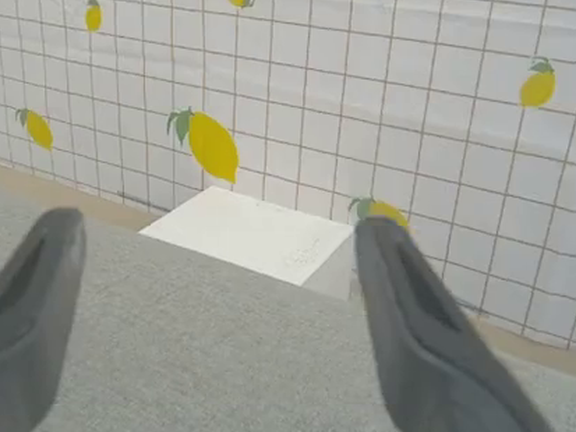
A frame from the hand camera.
| farther item, the surface at (149,194) vs the surface at (466,167) | The surface at (149,194) |
| the surface at (317,180) depth (from camera) | 88 centimetres |
| the surface at (497,389) distance to camera | 8 centimetres |
| the surface at (530,82) depth value | 72 centimetres |
| the surface at (96,153) camera range | 105 centimetres |
| measured depth of the surface at (117,119) | 100 centimetres |
